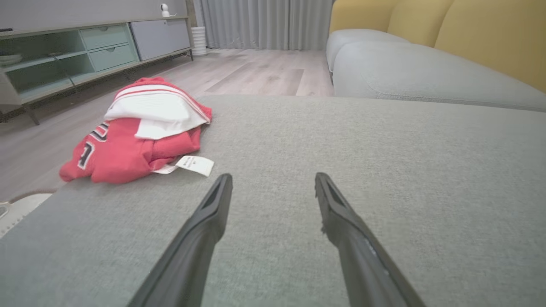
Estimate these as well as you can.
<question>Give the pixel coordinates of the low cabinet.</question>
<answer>(85, 51)</answer>
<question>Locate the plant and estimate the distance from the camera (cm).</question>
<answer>I don't see any plant in this image.</answer>
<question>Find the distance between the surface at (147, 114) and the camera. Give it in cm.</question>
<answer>25.0 centimeters</answer>
